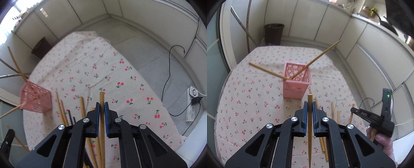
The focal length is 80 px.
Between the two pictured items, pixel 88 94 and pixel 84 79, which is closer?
pixel 88 94

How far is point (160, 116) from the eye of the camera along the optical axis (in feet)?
0.399

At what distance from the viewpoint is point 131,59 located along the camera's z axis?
49.5 cm

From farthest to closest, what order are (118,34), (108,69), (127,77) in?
(118,34), (108,69), (127,77)

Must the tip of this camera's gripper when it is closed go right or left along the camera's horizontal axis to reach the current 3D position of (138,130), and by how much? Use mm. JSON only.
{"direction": "right", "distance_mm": 34}

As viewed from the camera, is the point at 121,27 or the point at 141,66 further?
the point at 121,27

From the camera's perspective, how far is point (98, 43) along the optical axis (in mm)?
259

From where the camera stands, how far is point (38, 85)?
0.195m

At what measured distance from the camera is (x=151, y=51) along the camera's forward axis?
18.43 inches

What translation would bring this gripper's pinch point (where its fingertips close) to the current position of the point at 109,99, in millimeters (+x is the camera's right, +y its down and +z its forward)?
(15, -6, 42)

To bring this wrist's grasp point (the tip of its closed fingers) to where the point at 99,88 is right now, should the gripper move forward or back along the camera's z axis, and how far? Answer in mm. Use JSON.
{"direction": "forward", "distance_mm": 60}

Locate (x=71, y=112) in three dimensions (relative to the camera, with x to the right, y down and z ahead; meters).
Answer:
(-0.081, 0.070, 0.189)

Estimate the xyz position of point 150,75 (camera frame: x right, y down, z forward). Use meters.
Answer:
(0.290, -0.062, 0.414)

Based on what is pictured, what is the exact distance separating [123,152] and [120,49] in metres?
0.624

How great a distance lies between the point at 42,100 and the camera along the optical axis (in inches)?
7.45

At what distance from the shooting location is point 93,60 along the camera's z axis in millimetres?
231

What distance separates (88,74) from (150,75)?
38.4 cm

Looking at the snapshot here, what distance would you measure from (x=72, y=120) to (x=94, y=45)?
0.252 meters

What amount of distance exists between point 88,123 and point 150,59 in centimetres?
55.3

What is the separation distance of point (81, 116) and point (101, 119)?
0.071 m

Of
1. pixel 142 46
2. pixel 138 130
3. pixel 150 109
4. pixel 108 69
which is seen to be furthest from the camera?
pixel 142 46

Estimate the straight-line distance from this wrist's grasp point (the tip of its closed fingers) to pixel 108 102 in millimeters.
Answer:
42

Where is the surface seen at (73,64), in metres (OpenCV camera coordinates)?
(-0.100, -0.072, 0.254)

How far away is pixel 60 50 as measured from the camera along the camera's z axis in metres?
0.327

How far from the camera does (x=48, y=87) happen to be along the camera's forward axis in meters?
0.260

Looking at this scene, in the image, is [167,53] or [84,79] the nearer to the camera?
[84,79]

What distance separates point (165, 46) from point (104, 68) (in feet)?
1.964
